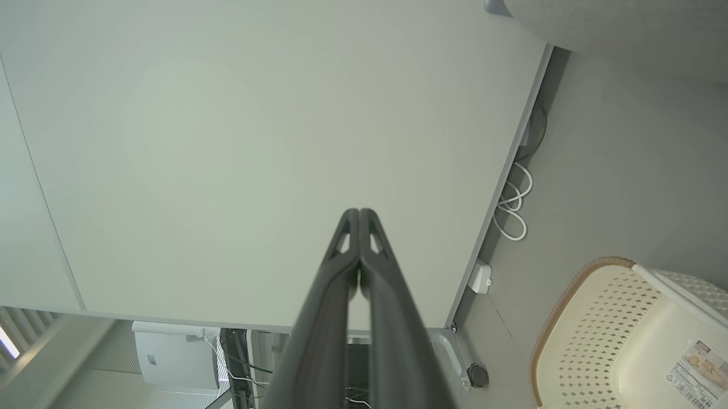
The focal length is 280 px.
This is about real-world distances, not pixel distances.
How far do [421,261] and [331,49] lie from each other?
598 millimetres

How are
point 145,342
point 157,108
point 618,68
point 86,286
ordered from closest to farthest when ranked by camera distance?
point 618,68
point 157,108
point 86,286
point 145,342

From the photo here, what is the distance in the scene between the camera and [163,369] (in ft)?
4.37

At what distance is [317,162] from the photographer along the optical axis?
0.66m

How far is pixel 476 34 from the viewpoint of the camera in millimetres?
563

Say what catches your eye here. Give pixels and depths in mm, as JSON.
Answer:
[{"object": "basket", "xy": [591, 335], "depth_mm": 424}]

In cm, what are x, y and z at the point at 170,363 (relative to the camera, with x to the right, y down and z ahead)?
(-93.2, 78.2, 131.8)

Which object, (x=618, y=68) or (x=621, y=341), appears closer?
(x=621, y=341)

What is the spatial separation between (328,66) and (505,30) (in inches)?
14.81

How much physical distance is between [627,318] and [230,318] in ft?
3.19

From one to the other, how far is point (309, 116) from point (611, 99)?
60.1 cm

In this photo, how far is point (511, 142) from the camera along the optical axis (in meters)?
0.67

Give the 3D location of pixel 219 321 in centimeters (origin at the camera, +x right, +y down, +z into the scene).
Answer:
(-45.4, 38.0, 87.9)

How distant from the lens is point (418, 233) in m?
0.77

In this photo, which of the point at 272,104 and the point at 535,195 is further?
the point at 535,195

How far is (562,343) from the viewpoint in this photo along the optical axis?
43.0cm

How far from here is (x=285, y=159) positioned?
2.151 feet

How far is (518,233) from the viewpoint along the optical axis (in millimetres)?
743
